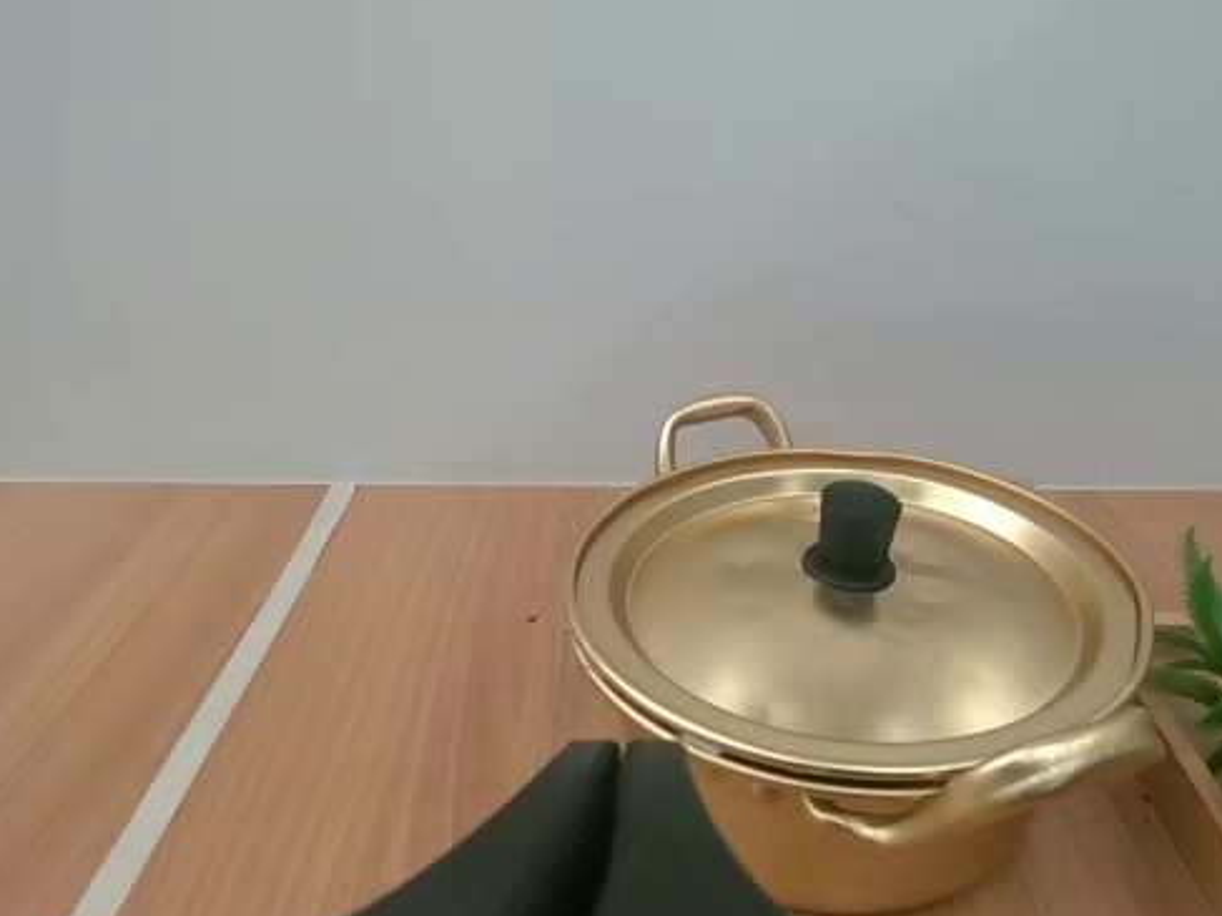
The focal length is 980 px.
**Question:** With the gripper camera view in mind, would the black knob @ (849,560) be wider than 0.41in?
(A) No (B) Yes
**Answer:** (B) Yes

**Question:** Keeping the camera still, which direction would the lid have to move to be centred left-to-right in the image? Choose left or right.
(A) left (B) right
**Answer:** (A) left

